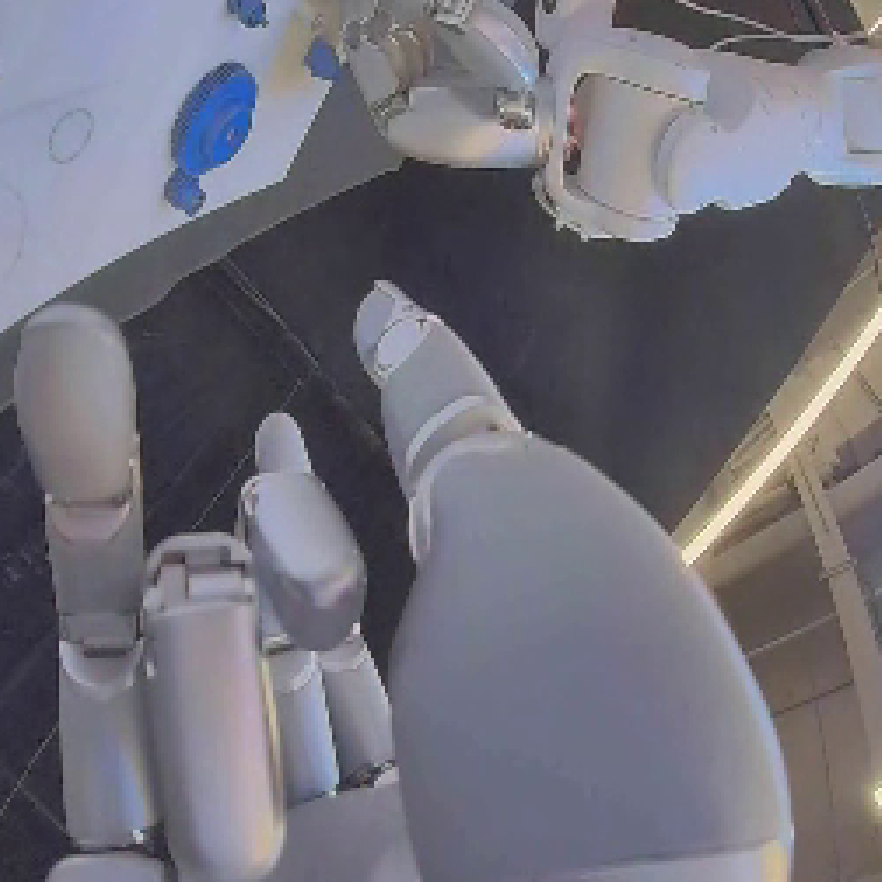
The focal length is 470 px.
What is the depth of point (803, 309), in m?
1.03
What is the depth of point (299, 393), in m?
0.87
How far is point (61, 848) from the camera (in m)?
0.48
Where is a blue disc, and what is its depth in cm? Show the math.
Location: (215, 117)
Edge pixels: (186, 178), (241, 68)
Apparent span = √((241 - 186)² + (178 - 68)²) = 123 px
True span ≈ 6.1 cm
Depth = focal length × true span / apparent span = 470 × 6.1 / 123 = 23.3 cm
